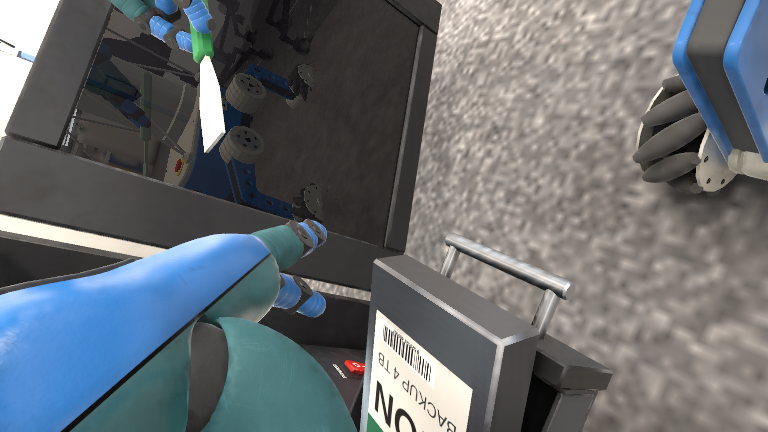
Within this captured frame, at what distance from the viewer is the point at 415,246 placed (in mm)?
756

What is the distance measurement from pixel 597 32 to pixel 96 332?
68.9cm

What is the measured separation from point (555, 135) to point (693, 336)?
0.31 m

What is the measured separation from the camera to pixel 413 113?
0.67 meters

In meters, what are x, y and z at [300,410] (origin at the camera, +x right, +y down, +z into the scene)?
(-0.017, 0.039, 0.082)

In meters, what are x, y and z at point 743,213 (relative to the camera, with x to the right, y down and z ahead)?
(0.354, -0.002, 0.399)

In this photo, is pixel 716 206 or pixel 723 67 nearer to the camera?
pixel 723 67

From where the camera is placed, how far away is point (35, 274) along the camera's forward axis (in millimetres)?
367

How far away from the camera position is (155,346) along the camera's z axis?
65 mm

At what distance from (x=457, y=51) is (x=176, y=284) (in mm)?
839

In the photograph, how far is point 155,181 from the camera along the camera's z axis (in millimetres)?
424

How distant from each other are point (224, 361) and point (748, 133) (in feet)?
1.33

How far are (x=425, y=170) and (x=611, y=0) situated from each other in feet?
1.29

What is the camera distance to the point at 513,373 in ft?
0.56

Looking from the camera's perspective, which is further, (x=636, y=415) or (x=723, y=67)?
(x=636, y=415)

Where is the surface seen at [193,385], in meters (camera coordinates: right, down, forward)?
(-0.034, 0.030, 0.072)

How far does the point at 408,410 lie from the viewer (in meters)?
0.22

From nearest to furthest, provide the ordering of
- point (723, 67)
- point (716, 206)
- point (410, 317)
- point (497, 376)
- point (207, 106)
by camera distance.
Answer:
point (497, 376), point (410, 317), point (723, 67), point (207, 106), point (716, 206)

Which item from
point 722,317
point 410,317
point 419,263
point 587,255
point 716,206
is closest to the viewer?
point 410,317

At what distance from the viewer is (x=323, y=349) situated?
54.7 centimetres

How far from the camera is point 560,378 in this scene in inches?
6.72

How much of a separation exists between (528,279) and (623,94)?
43.5 cm

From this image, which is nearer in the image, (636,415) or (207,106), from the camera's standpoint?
(207,106)
